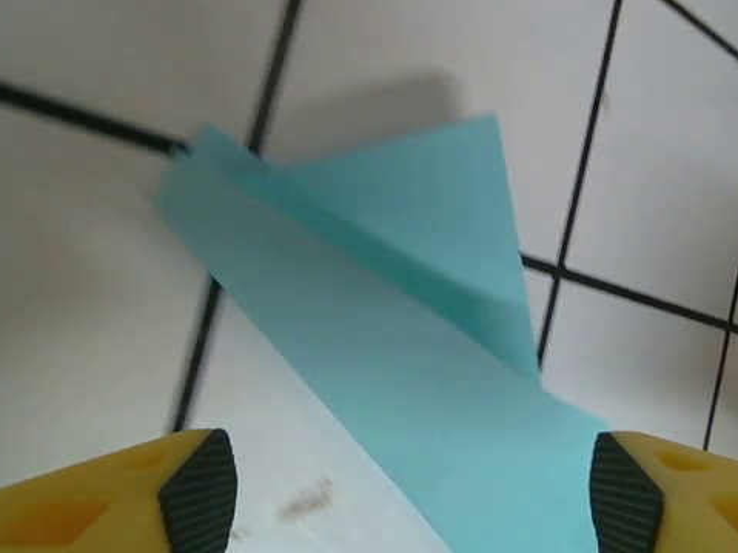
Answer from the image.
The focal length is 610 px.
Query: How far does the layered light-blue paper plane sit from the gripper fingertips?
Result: 0.062 m
